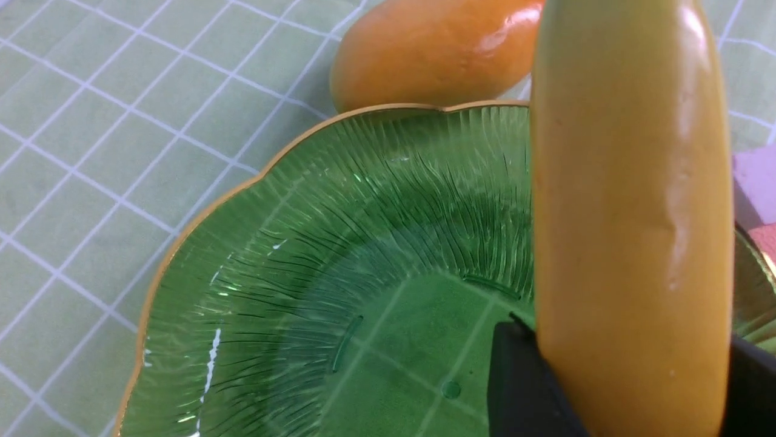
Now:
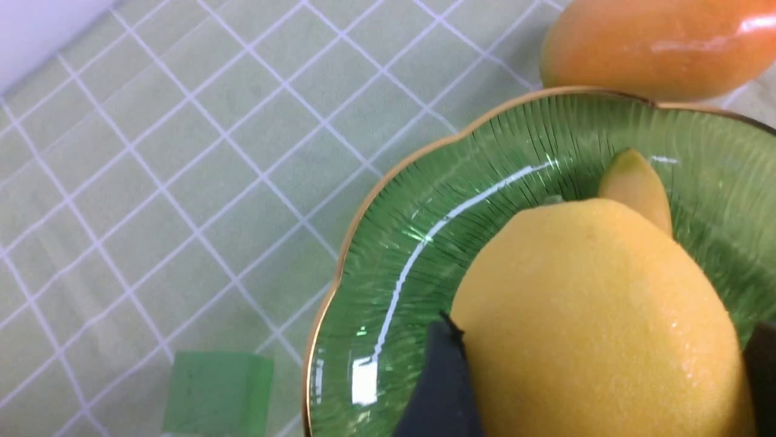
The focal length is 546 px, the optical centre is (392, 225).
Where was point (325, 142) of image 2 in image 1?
[124, 221]
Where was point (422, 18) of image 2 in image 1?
[215, 77]
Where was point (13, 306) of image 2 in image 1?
out of view
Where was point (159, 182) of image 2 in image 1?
out of view
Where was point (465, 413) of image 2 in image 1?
on the gripper
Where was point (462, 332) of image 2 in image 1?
on the gripper
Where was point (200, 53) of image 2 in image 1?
out of view
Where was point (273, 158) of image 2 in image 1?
[68, 251]
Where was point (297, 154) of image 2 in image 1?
[96, 240]
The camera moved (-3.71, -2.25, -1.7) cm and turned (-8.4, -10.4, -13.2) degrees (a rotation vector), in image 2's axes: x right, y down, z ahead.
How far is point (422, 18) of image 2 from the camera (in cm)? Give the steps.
In image 1: (215, 77)
Lens distortion: small
Corrected for the turn = (215, 77) rotated by (8.4, 10.4, 13.2) degrees = (360, -32)
Parallax in x = 360 − 422 = -62 px
Pixels from centre = 360 − 392 = -32 px
Depth = (focal length × move right − pixels from centre × move ahead) / parallax = (546 × (-3.71) − (-32) × (-1.7)) / (-62) = (-2025.66 − 54.4) / (-62) = -2080.06 / (-62) = 33.5 cm
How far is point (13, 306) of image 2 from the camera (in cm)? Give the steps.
In image 1: out of view, so can't triangulate
Depth ≈ 31.8 cm
